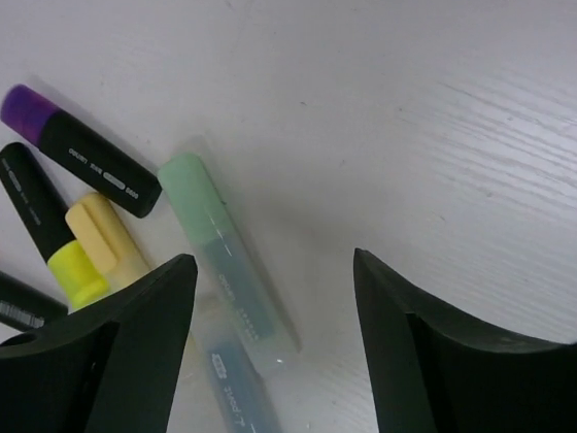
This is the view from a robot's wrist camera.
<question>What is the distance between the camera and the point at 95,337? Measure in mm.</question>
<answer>77 millimetres</answer>
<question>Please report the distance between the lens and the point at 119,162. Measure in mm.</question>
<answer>213 millimetres</answer>
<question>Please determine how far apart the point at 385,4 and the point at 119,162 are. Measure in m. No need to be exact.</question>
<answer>0.15 metres</answer>
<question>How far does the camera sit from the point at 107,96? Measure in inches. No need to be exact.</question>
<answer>9 inches</answer>
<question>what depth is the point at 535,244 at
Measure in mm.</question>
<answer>172 millimetres</answer>
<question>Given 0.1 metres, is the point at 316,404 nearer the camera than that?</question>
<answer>no</answer>
